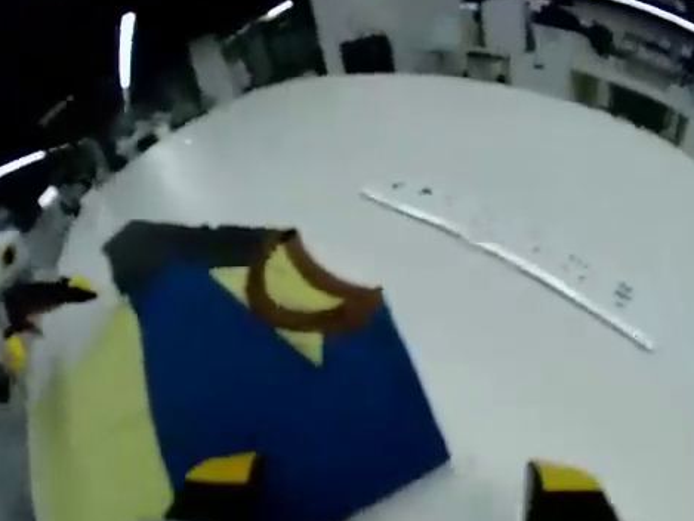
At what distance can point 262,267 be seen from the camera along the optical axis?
265 millimetres

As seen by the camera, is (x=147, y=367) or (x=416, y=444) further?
(x=147, y=367)

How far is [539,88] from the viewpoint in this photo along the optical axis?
148.3 centimetres

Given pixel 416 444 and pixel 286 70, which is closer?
pixel 416 444

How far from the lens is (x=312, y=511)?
4.65 inches

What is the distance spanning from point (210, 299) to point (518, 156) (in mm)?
381

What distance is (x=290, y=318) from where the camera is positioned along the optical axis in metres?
0.213

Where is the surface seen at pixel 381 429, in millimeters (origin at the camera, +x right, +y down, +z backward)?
(16, 88, -144)

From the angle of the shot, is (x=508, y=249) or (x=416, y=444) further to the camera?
(x=508, y=249)

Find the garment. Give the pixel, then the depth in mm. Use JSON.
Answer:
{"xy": [289, 379], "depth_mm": 177}

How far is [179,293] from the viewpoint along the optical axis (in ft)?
0.893

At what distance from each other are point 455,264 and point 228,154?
1.800 feet

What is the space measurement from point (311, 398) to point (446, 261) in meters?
0.139

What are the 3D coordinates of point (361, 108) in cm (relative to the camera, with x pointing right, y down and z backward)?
(2.1, -32.5, -60.4)

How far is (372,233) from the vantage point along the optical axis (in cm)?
27.3

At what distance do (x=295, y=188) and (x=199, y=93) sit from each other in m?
5.775

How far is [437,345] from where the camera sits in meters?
0.177

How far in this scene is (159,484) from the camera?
0.462 ft
